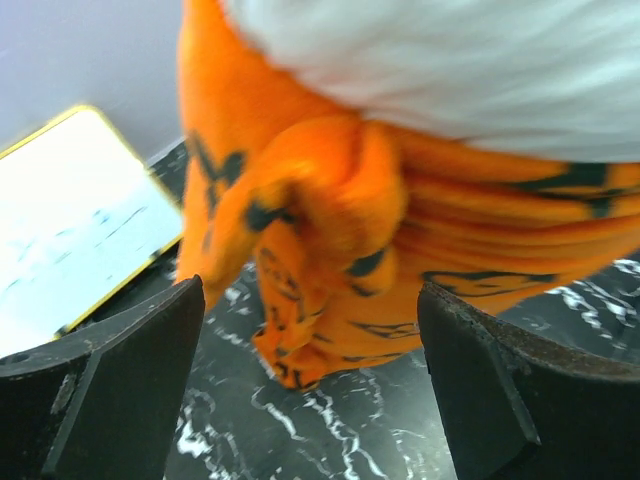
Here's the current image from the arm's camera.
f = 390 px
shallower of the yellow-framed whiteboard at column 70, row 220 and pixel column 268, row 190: Pixel column 268, row 190
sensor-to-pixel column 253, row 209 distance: 11.1 centimetres
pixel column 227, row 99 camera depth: 12.8 centimetres
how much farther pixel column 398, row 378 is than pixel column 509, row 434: 41.5 centimetres
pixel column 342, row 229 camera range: 10.9 centimetres
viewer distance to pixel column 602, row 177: 12.0 centimetres
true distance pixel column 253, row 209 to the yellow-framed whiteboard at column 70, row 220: 48.2 centimetres
